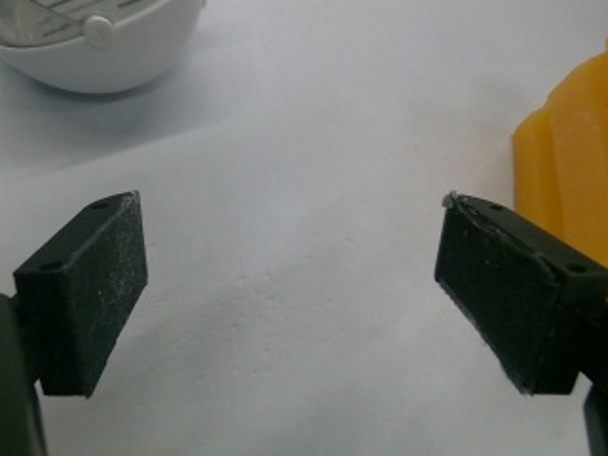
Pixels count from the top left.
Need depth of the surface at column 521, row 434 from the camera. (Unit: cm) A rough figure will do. 14 cm
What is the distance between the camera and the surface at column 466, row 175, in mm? 202 mm
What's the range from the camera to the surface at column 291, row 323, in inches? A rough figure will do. 6 in
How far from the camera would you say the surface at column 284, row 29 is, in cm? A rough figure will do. 23 cm
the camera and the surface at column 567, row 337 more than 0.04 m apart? yep
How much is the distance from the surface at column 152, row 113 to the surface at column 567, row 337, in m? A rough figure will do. 0.17 m
